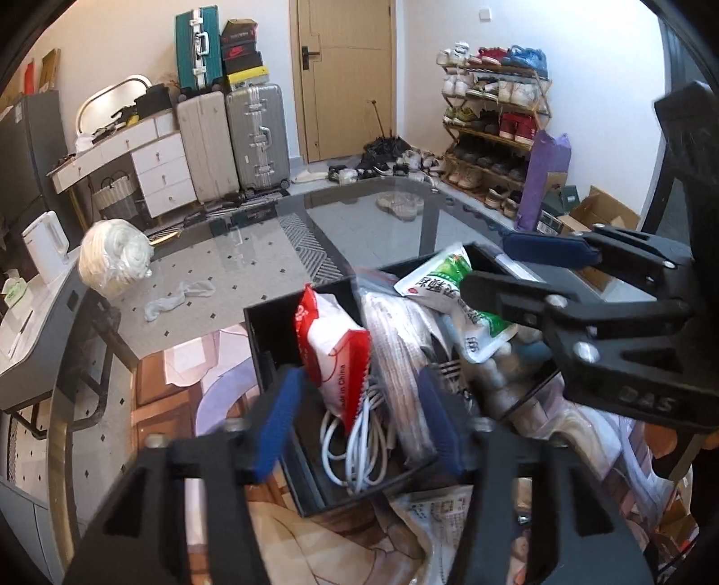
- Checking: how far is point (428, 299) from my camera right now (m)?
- 0.157 m.
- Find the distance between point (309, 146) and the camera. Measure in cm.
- 205.9 cm.
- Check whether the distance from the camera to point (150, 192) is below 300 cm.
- Yep.
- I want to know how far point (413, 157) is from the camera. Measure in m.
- 1.851 m.
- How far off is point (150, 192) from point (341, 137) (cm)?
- 161.2 cm.
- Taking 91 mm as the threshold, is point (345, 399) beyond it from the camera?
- Yep.
